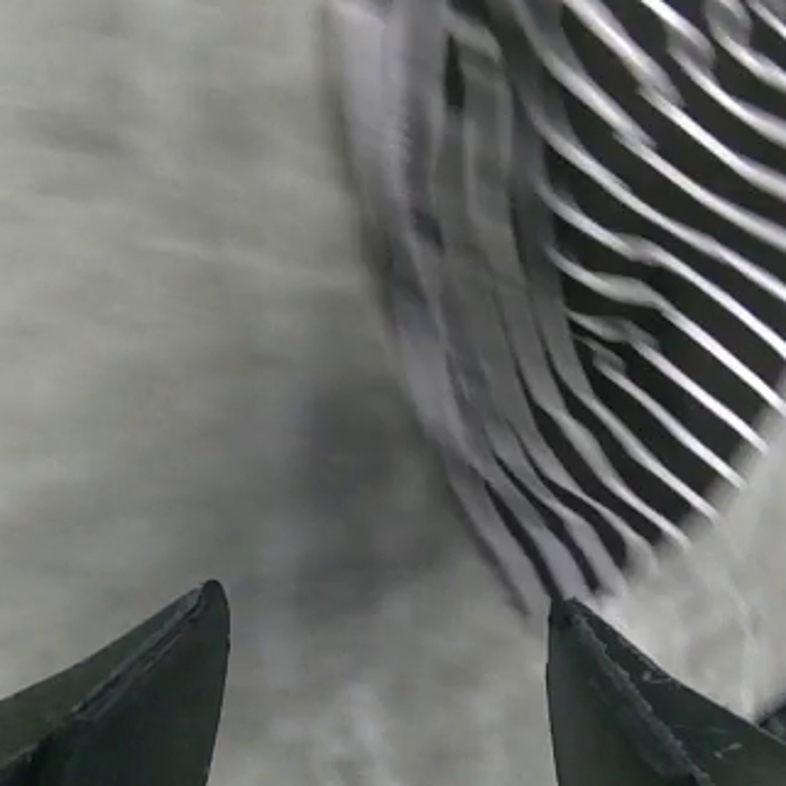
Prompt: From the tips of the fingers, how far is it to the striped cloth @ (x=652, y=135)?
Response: 15.4 cm.

